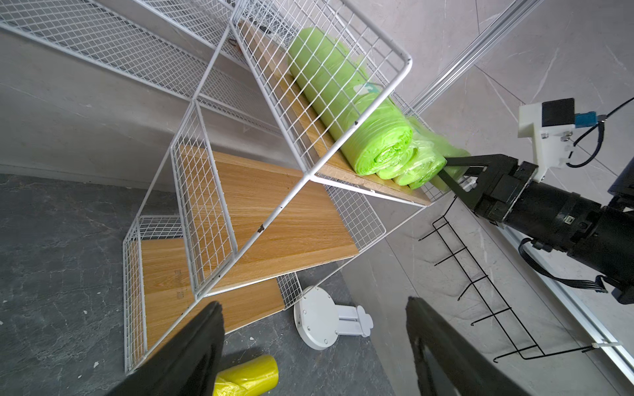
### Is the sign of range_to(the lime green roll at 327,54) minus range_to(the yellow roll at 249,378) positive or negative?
negative

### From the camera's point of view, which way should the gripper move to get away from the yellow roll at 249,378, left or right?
right

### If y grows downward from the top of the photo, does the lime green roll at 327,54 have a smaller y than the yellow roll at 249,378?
yes

